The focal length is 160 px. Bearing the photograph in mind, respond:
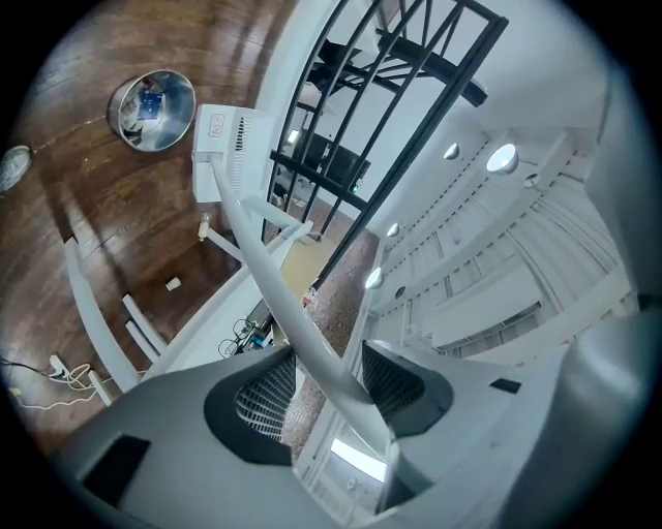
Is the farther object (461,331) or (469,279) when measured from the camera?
(469,279)

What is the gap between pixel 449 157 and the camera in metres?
3.340

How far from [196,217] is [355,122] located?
208.03 inches

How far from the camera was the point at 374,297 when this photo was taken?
14.081 ft

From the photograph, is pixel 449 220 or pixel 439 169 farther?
pixel 439 169

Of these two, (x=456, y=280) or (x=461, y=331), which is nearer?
(x=461, y=331)

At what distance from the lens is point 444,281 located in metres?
2.460

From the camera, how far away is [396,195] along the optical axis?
499.7 cm

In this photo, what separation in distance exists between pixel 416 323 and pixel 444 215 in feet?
9.272

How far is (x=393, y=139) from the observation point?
153.51 inches

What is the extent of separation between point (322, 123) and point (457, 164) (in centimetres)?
442.4

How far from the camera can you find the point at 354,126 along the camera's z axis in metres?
3.917

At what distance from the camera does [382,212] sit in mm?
5568

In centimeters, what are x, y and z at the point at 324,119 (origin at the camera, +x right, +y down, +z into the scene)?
(-17.0, -450.0, 387.4)

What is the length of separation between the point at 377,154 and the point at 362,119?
1218 mm

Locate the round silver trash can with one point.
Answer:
(153, 109)

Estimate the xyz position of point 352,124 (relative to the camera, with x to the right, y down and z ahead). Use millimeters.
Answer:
(705, -4311, 3902)

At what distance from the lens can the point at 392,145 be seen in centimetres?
401.0
